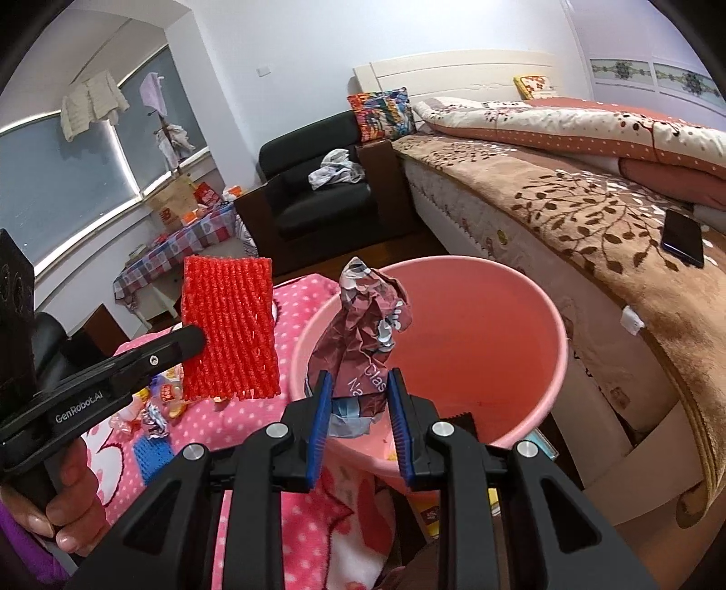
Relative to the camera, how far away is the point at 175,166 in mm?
1572

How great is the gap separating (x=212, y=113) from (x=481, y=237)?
6.711 ft

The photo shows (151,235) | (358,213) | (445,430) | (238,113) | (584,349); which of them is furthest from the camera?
(151,235)

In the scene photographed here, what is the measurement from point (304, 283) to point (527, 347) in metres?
0.29

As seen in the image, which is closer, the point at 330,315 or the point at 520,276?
the point at 520,276

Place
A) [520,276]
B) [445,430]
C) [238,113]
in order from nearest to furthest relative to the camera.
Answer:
[445,430] < [520,276] < [238,113]

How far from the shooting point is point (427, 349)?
1.122ft

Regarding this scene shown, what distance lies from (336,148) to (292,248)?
746mm

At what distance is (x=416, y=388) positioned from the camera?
1.219 ft

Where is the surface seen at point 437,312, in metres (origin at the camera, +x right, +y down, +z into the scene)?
(0.088, 0.005, 0.312)

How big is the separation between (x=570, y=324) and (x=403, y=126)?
5.464 feet

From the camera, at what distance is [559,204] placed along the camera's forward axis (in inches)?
13.41

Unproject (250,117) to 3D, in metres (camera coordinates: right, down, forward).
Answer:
(-0.838, -1.442, 1.633)

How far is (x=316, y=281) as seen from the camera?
0.38m

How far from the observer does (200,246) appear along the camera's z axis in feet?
4.90

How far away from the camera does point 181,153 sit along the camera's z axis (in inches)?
61.22

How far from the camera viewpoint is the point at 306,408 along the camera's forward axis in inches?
3.70

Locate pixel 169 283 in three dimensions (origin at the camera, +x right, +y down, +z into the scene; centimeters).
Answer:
(-149.2, -19.0, 179.9)

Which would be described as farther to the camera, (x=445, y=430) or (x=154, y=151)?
(x=154, y=151)

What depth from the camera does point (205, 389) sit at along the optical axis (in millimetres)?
150

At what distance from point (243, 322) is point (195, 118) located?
2366 millimetres

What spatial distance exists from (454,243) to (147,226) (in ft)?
8.69

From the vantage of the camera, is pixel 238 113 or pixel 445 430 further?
pixel 238 113
